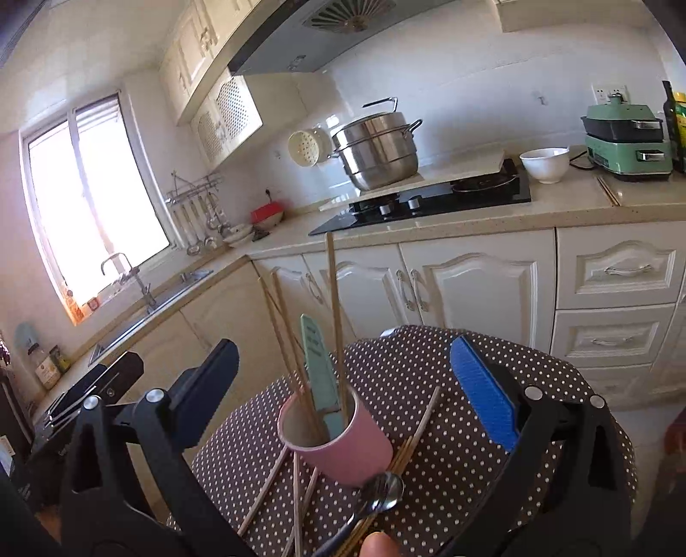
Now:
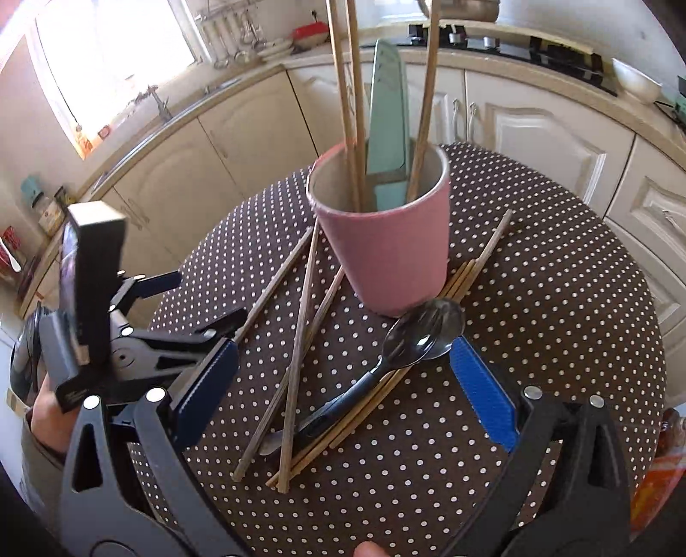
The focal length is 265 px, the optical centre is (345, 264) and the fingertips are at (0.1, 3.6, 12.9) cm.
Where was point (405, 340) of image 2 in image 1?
[367, 502]
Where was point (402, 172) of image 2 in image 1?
[337, 406]
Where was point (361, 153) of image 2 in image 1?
[309, 398]
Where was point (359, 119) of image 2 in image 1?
[302, 376]
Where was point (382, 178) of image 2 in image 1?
[326, 410]
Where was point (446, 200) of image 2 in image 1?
[368, 417]
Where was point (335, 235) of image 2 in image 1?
[302, 456]
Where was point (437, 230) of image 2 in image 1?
[369, 436]
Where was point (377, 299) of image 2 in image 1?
[345, 479]
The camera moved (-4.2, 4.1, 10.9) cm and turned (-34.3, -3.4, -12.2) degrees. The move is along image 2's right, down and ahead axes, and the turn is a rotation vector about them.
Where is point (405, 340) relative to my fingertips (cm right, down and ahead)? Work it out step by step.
Match in image 1: (367, 502)
Lens distortion: too large to triangulate
Estimated depth ~ 17.0 cm
Right of the camera ~ 4.1 cm
Down from the camera ~ 5.2 cm
Offset = (right, down, depth) - fingertips = (4.1, 5.2, 17.0) - (0.1, 3.6, 12.9) = (4.0, 1.6, 4.1) cm
Would the fingertips close on that exact spot? no
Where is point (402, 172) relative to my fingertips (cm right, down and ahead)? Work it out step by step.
Match in image 1: (337, 406)
Lens distortion: too large to triangulate
Estimated depth ~ 16.0 cm
Right of the camera ~ 3.7 cm
Down from the camera ~ -5.9 cm
Offset = (right, down, depth) - fingertips = (3.7, -5.9, 16.0) - (0.1, 3.6, 12.9) = (3.6, -9.5, 3.1) cm
Would the fingertips close on that exact spot? no
